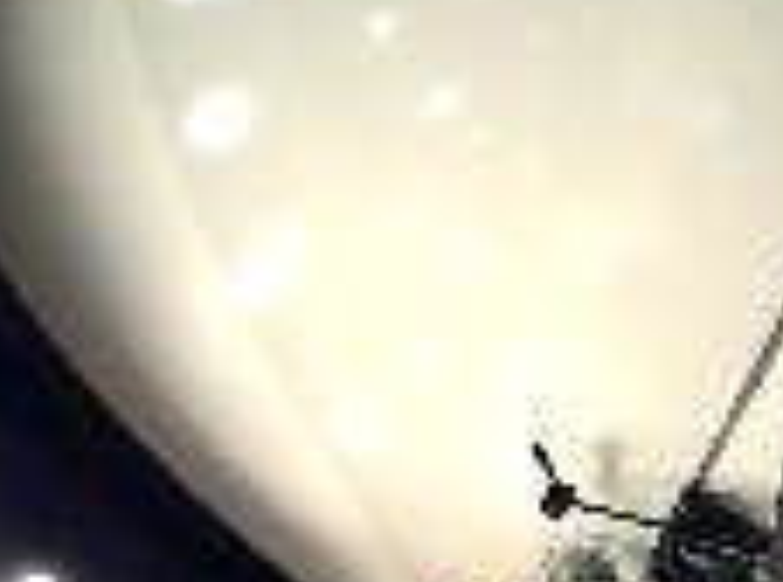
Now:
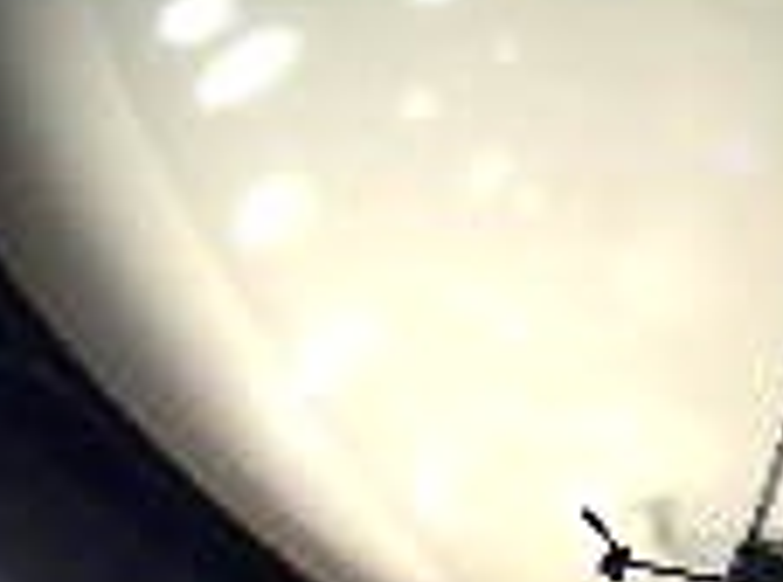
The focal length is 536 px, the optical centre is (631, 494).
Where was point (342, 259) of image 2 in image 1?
[312, 157]
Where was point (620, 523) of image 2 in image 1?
[566, 459]
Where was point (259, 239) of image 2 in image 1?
[223, 130]
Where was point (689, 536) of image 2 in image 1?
[633, 478]
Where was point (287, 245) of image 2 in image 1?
[252, 139]
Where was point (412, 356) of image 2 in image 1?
[369, 269]
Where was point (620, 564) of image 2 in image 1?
[561, 502]
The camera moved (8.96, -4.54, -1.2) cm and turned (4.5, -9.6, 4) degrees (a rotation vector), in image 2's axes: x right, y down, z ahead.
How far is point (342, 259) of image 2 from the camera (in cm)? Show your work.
In image 1: (312, 157)
Lens distortion: too large to triangulate
Estimated depth ~ 89.8 cm
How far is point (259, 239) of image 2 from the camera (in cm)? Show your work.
In image 1: (223, 130)
Lens distortion: too large to triangulate
Estimated depth ~ 89.7 cm
